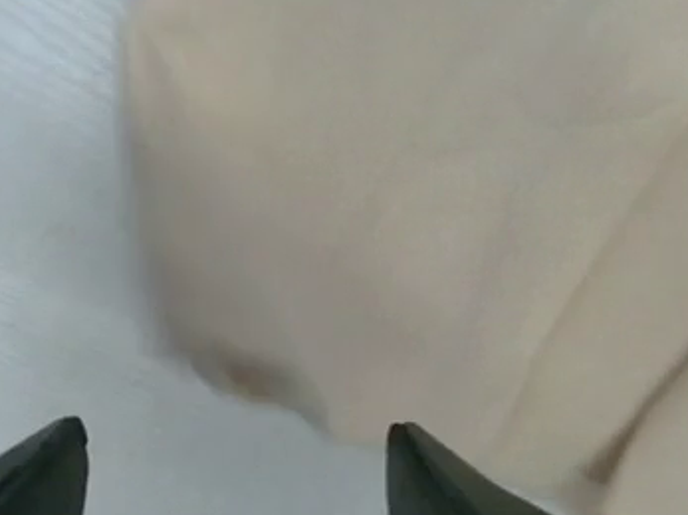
Estimate the camera's range to the wrap @ 528,161.
A. 6 inches
B. 12 inches
B
From the camera, how far is the spot at 542,22?
A. 3 inches
B. 12 inches
C. 25 inches
D. 6 inches
B
please estimate depth for the spot at 661,185
A. 4 inches
B. 7 inches
C. 12 inches
C
Pick the nearer of the spot at 236,436 and the spot at 12,478.
A. the spot at 236,436
B. the spot at 12,478
B
The spot at 254,250: less than 5 inches from camera?
A. Yes
B. No
B
Tell me if the spot at 685,139 is beyond 30 inches from the camera.
A. Yes
B. No
B
What's the depth of the spot at 540,208 in this frame?
A. 81 inches
B. 43 inches
C. 12 inches
D. 23 inches
C
Tell me how far it is between the spot at 685,139 and the spot at 236,436.
A. 8 inches
B. 5 inches
A
